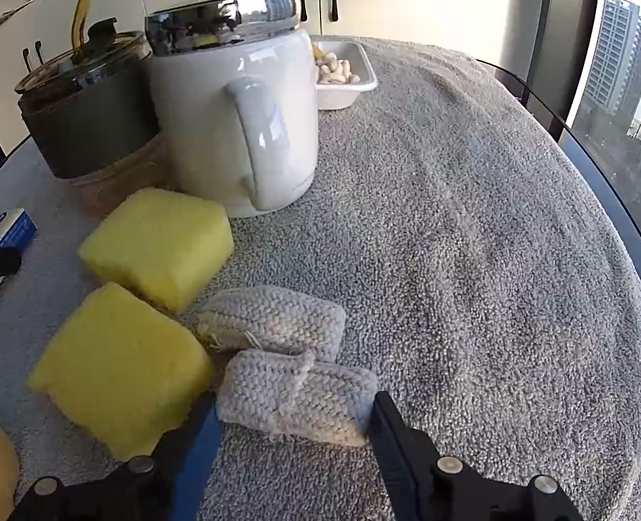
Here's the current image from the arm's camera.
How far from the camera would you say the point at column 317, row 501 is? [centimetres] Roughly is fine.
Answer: 10 cm
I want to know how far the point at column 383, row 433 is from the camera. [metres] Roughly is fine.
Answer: 0.09 m
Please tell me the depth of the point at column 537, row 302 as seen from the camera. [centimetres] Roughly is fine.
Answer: 15 cm
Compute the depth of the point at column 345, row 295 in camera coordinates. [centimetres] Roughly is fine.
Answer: 15 cm
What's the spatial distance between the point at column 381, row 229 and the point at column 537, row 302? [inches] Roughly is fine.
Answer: 4 in
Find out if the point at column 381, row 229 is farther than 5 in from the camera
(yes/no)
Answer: Yes
